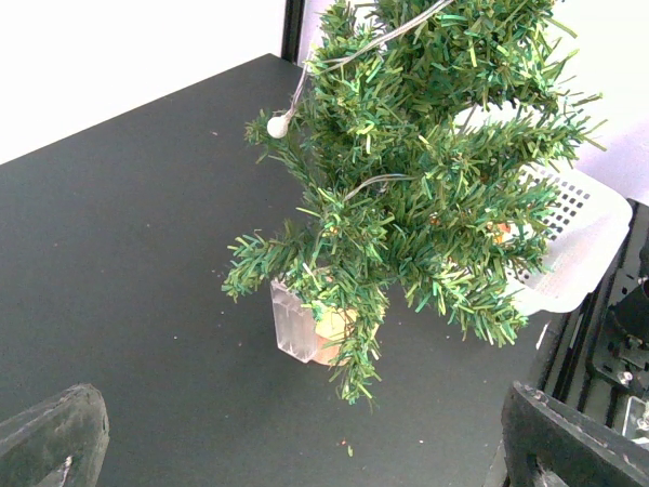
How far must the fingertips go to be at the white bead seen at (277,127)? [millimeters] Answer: 255 mm
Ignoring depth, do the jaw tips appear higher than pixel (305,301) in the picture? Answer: No
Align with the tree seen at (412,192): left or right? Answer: Right
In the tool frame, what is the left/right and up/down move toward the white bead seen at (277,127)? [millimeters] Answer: Left 24 mm and up 26 mm
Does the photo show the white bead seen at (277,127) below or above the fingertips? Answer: Above
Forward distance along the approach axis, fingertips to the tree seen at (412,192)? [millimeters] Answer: 169 mm
